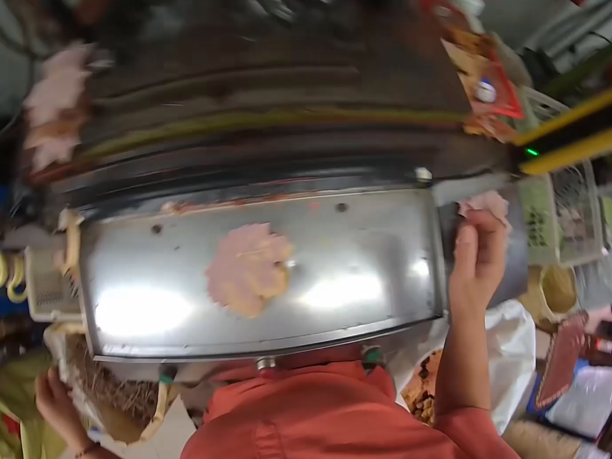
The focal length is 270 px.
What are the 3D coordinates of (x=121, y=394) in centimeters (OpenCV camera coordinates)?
(-39.3, 35.5, 40.4)

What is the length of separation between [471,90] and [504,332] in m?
0.62

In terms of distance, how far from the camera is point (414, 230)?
39.0 centimetres

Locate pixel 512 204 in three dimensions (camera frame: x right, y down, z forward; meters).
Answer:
(0.373, -0.047, 0.386)

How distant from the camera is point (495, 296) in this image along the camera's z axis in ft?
1.37

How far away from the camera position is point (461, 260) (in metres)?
0.24

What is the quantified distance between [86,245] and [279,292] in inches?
11.73

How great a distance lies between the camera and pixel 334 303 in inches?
13.90

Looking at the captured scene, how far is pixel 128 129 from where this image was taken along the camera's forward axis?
0.593 feet

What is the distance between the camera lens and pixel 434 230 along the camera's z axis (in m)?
0.36

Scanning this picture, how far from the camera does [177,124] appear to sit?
7.65 inches

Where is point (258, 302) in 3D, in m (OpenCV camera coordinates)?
(-0.055, 0.085, 0.305)

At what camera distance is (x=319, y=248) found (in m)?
0.36

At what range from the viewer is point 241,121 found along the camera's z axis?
8.30 inches
